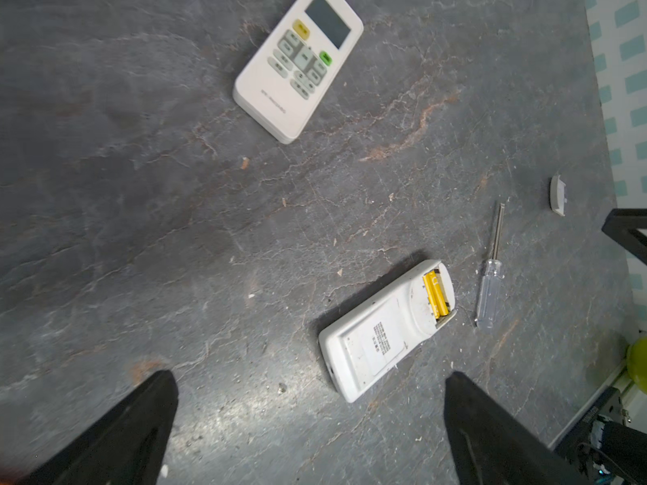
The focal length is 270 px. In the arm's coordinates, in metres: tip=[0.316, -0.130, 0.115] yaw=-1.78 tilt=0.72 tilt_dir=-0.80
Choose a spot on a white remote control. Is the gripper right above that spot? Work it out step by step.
White remote control: at (284, 81)
Spot straight below the gripper: (236, 330)
Offset right in the picture ≈ 0.025 m
Offset up in the picture ≈ 0.166 m
Picture right, in the arm's axes = (cos(yaw), sin(yaw)) = (cos(-1.78), sin(-1.78)) = (-0.208, -0.978)
Picture up, in the arm's axes = (-sin(yaw), cos(yaw)) = (0.978, -0.208)
Move = offset right × picture right + offset up × picture up = 0.025 × (-0.208, -0.978) + 0.166 × (0.978, -0.208) = (0.157, -0.059) m
Goal = tip + move = (0.316, -0.130) + (0.157, -0.059) = (0.473, -0.189) m
Distance to move = √(0.157² + (-0.059)²) = 0.168 m
Lined up (within 0.02 m)? 0.168 ≥ 0.02, so no
